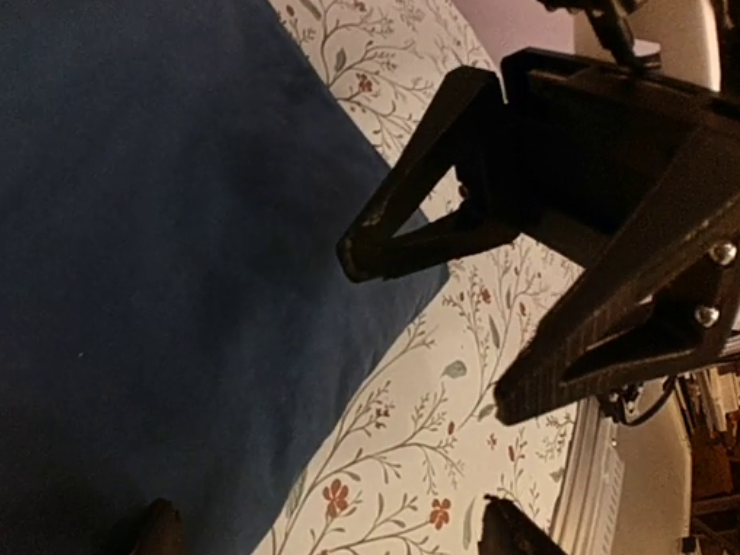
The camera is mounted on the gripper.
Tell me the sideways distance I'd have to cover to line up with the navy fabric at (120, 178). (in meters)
0.069 m left.

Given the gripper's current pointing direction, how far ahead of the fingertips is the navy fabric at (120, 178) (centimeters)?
8.7 cm.

